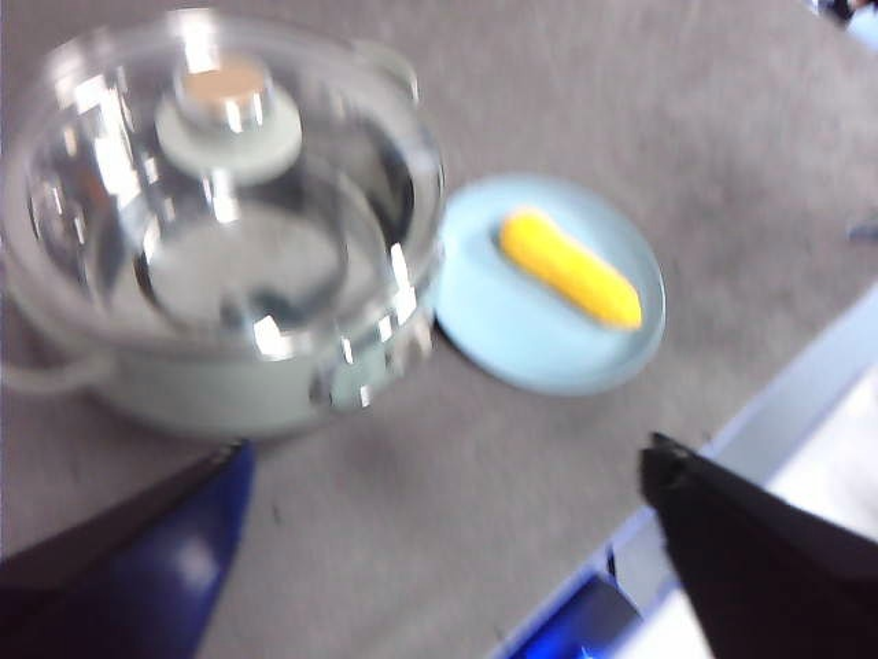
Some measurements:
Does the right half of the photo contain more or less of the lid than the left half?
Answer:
Less
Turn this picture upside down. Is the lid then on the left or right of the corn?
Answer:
Right
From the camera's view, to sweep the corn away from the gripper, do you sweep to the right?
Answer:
Yes
